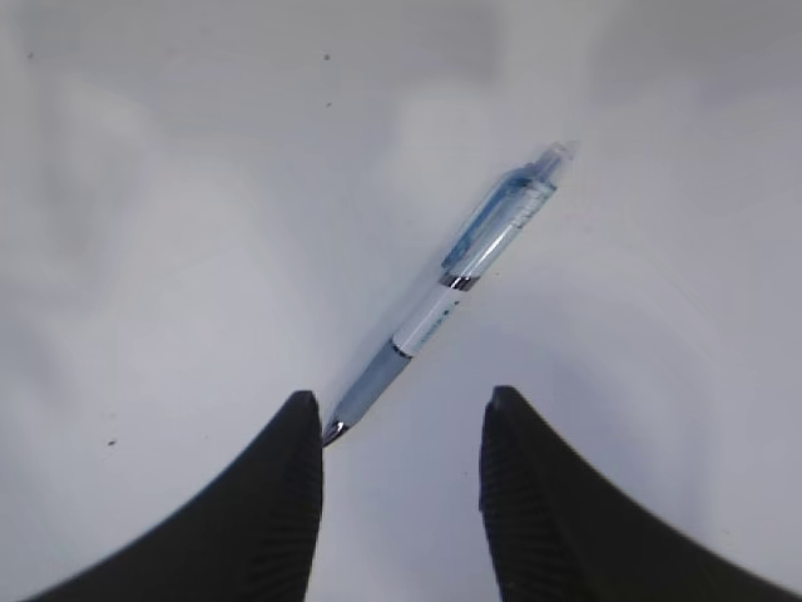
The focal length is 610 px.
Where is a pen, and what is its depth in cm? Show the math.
Position in the image: (528, 187)
Opposite edges: (333, 413), (562, 144)
Size in pixels = sqrt((562 - 333)**2 + (413 - 144)**2) = 353 px
True size ~ 13.9 cm
Distance = focal length * true size / size in pixels = 610 * 13.9 / 353 = 24.0 cm
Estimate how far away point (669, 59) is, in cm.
21.1
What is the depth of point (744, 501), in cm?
26.4
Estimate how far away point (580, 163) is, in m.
0.22
